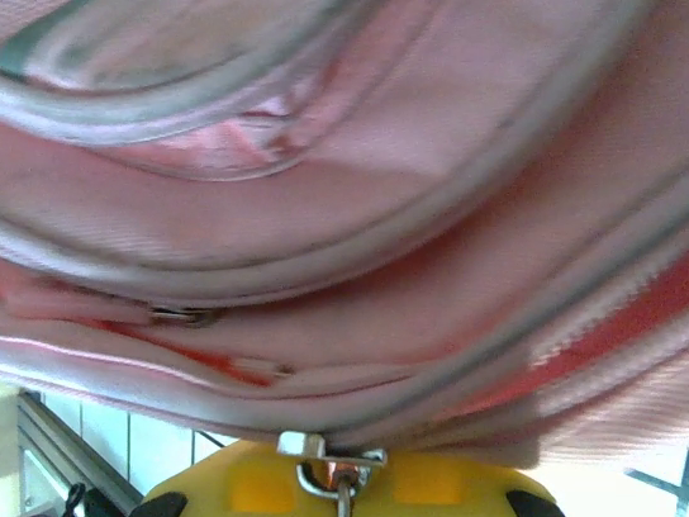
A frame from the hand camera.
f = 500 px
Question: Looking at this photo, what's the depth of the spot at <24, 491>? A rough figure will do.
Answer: 66 centimeters

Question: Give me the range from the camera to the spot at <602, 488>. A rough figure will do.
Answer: 20 centimeters

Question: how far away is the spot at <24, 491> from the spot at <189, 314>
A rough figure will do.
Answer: 75 centimeters

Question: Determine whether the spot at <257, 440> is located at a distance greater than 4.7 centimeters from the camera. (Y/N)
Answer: Y

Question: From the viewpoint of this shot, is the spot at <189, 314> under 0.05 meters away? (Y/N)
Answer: N

